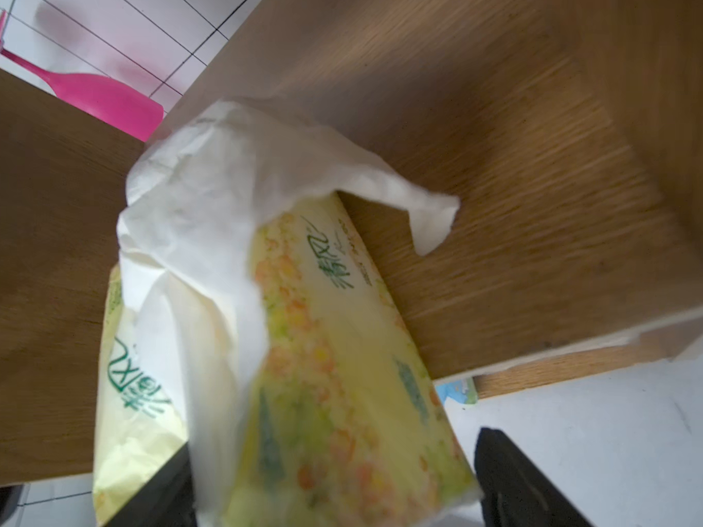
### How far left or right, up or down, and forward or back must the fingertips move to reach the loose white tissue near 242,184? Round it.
3 cm to the left, 6 cm up, 2 cm forward

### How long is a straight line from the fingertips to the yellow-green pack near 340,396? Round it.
around 3 cm

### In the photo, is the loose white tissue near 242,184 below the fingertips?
no

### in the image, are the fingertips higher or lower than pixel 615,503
higher

